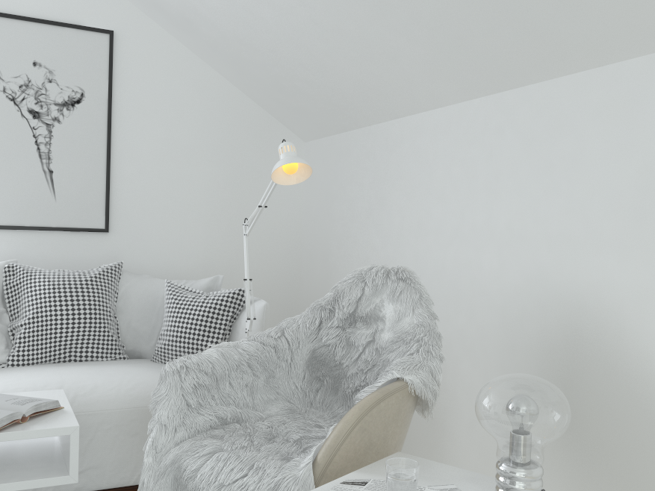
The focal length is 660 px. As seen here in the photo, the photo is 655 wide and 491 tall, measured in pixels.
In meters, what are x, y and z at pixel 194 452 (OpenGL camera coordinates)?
(-0.36, -0.57, -1.79)

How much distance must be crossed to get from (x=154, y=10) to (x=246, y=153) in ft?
3.00

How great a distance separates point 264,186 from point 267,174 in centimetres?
8

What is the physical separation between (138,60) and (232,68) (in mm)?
508

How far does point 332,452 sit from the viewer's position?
5.13ft

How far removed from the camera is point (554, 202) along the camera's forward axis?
7.43 ft

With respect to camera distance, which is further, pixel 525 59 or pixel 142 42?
pixel 142 42

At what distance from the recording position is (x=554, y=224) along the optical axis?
226 centimetres

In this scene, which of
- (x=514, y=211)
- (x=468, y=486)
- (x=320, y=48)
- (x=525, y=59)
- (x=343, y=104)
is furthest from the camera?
(x=343, y=104)

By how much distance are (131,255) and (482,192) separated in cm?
197

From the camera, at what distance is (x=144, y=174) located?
11.9 feet

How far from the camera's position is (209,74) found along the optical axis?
376cm

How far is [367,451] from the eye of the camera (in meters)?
1.67

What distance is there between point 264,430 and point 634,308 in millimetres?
1149

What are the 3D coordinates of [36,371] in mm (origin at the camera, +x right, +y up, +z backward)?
(-1194, -516, -2688)

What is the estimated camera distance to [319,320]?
2.26 meters

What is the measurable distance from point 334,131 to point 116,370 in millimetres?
1736

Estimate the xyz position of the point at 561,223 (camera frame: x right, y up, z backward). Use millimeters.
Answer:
(783, 74, -2237)

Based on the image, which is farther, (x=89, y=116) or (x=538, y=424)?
(x=89, y=116)

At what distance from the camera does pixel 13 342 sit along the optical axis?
2.87 meters

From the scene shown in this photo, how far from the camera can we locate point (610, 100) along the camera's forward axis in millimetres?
2075

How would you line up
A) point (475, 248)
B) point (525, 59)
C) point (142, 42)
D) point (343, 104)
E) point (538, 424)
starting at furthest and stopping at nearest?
point (142, 42)
point (343, 104)
point (475, 248)
point (525, 59)
point (538, 424)
